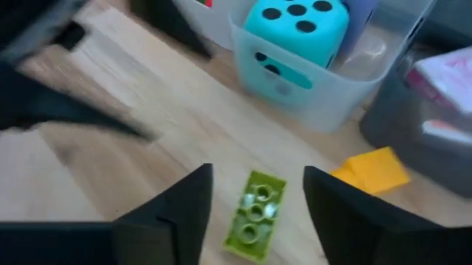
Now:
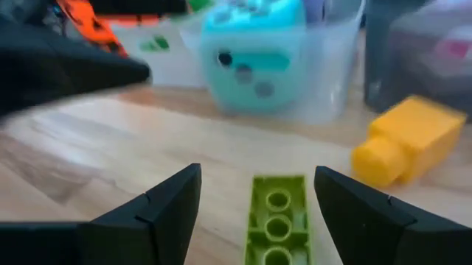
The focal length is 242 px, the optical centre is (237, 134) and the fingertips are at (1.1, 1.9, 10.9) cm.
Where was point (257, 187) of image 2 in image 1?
[252, 177]
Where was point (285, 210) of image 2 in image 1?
[265, 202]
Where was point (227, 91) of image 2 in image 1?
[252, 76]
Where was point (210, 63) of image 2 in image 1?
[246, 52]
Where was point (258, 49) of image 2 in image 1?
[290, 65]
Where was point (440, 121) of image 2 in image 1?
[395, 176]
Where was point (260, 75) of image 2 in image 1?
[284, 81]
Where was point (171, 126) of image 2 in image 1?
[196, 84]
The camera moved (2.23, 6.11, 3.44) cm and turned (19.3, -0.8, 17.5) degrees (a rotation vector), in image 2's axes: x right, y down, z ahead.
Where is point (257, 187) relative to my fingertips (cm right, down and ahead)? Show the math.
Same point in image 1: (252, 177)
Lens distortion: small
With the camera's turn undone = (252, 177) rotated by (-19.3, 0.8, -17.5) degrees = (285, 261)
Parallax in y = 261 - 187 = 74 px
Pixels from centre = 261 - 134 = 127 px
Depth = (focal length * move down - pixels from centre * move ahead) / parallax = (242 * 6.11 - 127 * 3.44) / 74 = (1478.62 - 436.88) / 74 = 1041.74 / 74 = 14.1 cm
Right of the camera = (x - centre x) * depth / focal length = (257 - 237) * 14.1 / 242 = 1.2 cm
Down from the camera = (y - centre y) * depth / focal length = (187 - 134) * 14.1 / 242 = 3.1 cm
From the fingertips = (right, down, depth) - fingertips = (1.2, 3.1, 14.1) - (1.1, 1.9, 10.9) = (0.1, 1.2, 3.2) cm
Between the fingers? no
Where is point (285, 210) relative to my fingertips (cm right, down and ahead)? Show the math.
Same point in image 1: (265, 202)
Lens distortion: small
With the camera's turn undone = (265, 202) rotated by (-19.3, 0.8, -17.5) degrees = (310, 287)
Parallax in y = 287 - 210 = 77 px
Pixels from centre = 287 - 134 = 153 px
Depth = (focal length * move down - pixels from centre * move ahead) / parallax = (242 * 6.11 - 153 * 3.44) / 77 = (1478.62 - 526.32) / 77 = 952.3 / 77 = 12.4 cm
Right of the camera = (x - centre x) * depth / focal length = (285 - 237) * 12.4 / 242 = 2.5 cm
Down from the camera = (y - centre y) * depth / focal length = (210 - 134) * 12.4 / 242 = 3.9 cm
From the fingertips = (right, down, depth) - fingertips = (2.5, 3.9, 12.4) - (1.1, 1.9, 10.9) = (1.4, 2.0, 1.5) cm
Between the fingers? no
